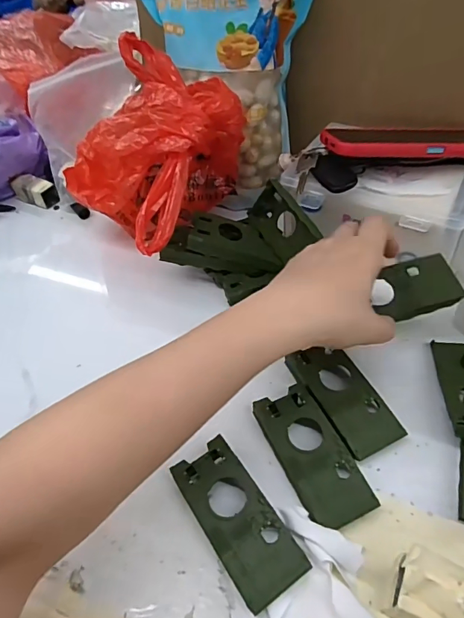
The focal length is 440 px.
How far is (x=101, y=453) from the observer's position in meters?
0.248

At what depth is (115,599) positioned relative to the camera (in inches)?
11.00

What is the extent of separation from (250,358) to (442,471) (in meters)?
0.172

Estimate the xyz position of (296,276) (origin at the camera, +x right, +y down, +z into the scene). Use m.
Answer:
(0.043, -0.022, 0.291)

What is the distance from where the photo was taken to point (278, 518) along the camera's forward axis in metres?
0.291

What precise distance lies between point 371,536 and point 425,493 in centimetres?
5.3

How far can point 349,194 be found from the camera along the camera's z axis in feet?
1.416

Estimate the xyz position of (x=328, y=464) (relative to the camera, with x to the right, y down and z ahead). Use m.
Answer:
(0.069, 0.111, 0.310)

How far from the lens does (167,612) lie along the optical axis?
27.4cm

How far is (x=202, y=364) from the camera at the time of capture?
0.907ft

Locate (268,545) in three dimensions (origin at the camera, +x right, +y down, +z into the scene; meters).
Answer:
(0.024, 0.153, 0.282)

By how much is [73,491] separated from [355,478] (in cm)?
18.8

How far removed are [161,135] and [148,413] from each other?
254 mm

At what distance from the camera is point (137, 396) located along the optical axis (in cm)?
26.3

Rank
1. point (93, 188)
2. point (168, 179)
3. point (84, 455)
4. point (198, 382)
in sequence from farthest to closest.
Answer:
point (93, 188) > point (168, 179) > point (198, 382) > point (84, 455)

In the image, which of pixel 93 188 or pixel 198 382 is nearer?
pixel 198 382

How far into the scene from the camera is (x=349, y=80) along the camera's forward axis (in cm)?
48.5

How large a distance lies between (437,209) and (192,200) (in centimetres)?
24.6

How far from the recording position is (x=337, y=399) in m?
0.347

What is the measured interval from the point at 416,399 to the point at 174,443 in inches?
8.27

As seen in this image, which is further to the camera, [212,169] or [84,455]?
[212,169]

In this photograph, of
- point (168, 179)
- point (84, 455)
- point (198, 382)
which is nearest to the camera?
point (84, 455)

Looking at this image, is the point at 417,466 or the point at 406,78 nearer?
the point at 417,466
